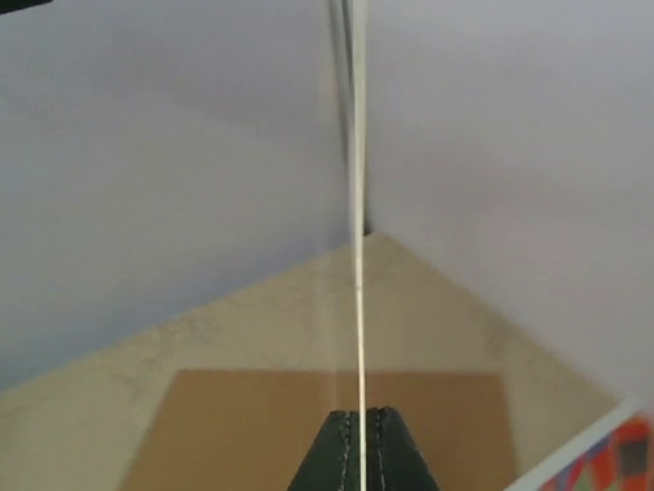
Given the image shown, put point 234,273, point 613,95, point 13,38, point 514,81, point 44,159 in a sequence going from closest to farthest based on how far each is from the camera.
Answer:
point 613,95 < point 514,81 < point 13,38 < point 44,159 < point 234,273

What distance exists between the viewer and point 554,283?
0.56 metres

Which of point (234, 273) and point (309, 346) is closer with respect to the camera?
point (309, 346)

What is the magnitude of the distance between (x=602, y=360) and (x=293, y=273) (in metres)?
0.46

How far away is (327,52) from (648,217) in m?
0.49

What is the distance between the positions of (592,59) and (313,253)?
0.55m

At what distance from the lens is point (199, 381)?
64.0 cm

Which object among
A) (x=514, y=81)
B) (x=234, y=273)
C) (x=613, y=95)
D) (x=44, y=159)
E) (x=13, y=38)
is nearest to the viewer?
(x=613, y=95)

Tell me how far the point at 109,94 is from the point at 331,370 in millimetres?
427

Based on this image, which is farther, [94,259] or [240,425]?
[94,259]

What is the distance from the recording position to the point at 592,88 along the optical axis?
0.43 meters

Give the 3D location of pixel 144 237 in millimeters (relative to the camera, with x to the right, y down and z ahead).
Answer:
(-254, -11, 727)

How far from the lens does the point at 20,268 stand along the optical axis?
66.5cm

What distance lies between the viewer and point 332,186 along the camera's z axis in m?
0.85

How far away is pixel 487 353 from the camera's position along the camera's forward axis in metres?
0.61

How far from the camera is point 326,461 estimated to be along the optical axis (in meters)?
0.07

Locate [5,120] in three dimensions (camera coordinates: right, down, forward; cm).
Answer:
(-35.7, -13.9, 59.0)

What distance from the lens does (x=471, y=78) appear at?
55.8cm

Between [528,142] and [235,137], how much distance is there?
1.310ft

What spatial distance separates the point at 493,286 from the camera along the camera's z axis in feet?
2.18

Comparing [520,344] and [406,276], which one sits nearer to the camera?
[520,344]

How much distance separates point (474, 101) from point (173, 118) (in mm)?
380

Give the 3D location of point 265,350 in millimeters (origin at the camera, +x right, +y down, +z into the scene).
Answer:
(-80, 138, 672)
